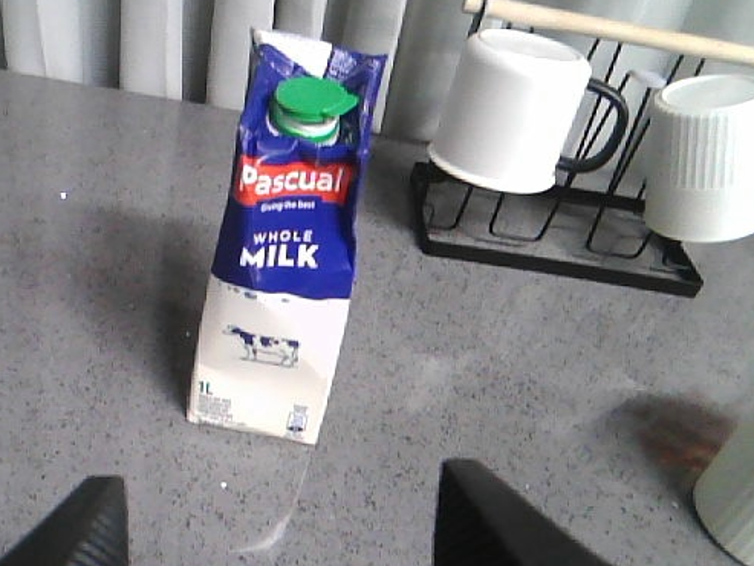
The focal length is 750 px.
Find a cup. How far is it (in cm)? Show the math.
Location: (522, 83)
Endpoints: (450, 90), (616, 148)
Span in the image = sqrt((616 - 450)^2 + (148 - 90)^2) = 176 px
True span ≈ 12.5 cm
Depth = focal length * true span / span in the image = 750 * 12.5 / 176 = 53.3 cm
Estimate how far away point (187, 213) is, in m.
0.58
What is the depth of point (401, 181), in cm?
68.4
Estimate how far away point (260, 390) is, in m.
0.40
